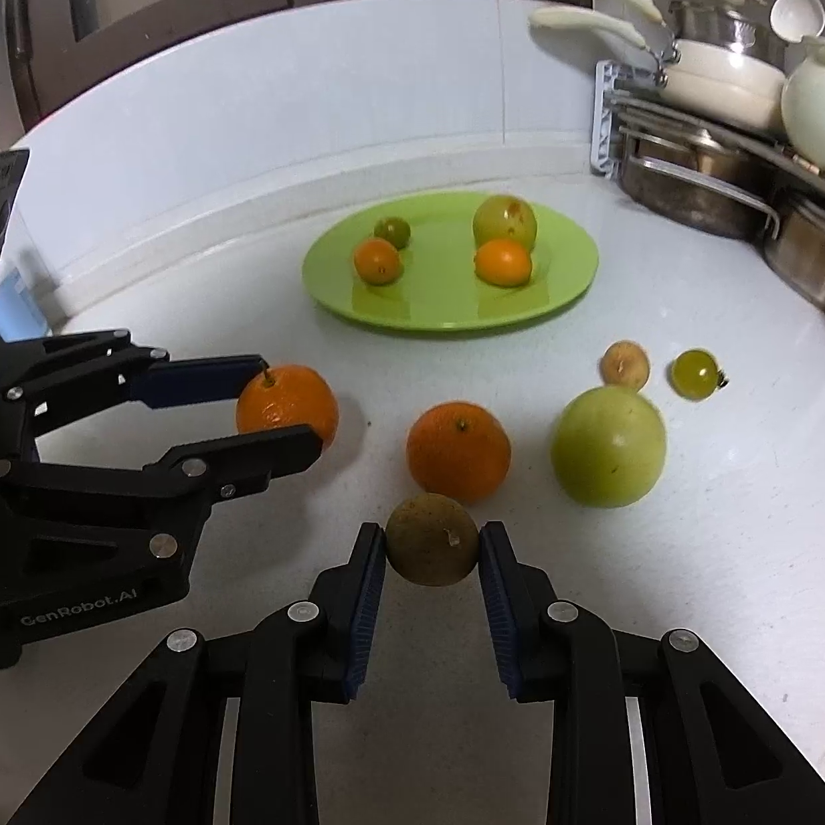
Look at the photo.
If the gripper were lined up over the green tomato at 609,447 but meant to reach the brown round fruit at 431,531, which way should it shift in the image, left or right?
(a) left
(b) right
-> (a) left
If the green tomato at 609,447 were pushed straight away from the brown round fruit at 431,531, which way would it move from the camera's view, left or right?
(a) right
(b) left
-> (a) right
